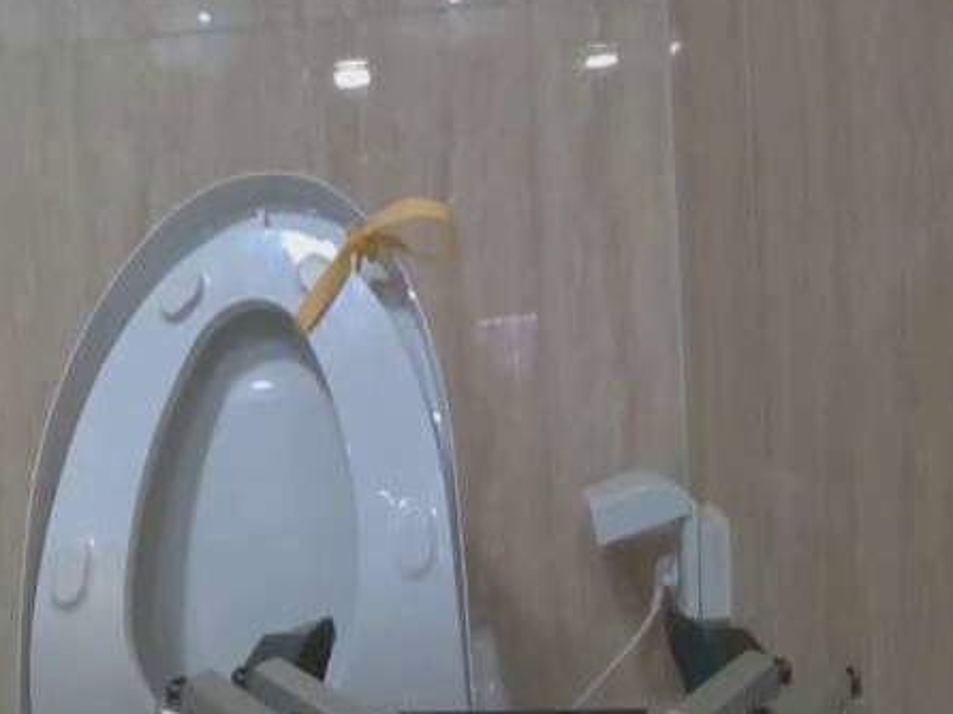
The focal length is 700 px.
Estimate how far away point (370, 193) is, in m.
0.951
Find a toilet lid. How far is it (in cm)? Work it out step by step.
Location: (244, 479)
Edges: (28, 518), (454, 488)
Span in pixels = √((454 − 28)² + (518 − 488)²) = 427 px
Physical span ≈ 37.9 cm
Depth = focal length × physical span ÷ span in pixels = 700 × 37.9 ÷ 427 = 62.1 cm
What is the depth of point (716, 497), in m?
0.869
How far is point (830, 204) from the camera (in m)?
0.564
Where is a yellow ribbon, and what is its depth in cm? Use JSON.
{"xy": [372, 238], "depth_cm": 65.4}
